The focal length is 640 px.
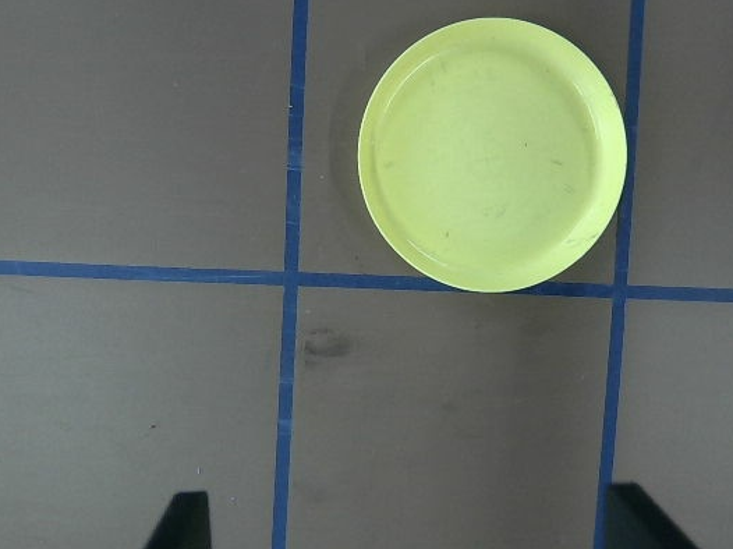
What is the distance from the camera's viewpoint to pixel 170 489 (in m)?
0.461

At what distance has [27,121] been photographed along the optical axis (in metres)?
0.431

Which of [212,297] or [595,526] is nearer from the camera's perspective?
[212,297]

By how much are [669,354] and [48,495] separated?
45.9 cm

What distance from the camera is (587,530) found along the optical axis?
1.590 ft

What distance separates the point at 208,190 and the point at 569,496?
0.343m

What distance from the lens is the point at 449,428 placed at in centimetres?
47.0

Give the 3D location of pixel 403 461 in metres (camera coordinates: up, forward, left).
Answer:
(-0.136, 0.470, -0.027)

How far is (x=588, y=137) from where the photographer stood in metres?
0.451

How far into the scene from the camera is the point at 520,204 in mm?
454

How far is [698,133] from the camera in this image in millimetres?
462

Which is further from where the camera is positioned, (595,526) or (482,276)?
(595,526)

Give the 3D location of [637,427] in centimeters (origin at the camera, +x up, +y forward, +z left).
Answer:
(-11.2, 48.0, -19.9)

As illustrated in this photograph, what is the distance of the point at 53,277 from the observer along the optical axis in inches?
17.41

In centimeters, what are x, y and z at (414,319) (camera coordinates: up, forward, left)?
(-3.2, 46.1, -3.4)

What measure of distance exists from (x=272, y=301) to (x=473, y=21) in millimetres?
235

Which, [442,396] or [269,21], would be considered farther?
[442,396]

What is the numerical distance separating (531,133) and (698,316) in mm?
183

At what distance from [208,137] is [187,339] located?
0.142 m

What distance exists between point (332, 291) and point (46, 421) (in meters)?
0.220

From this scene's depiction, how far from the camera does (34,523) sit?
45.7cm
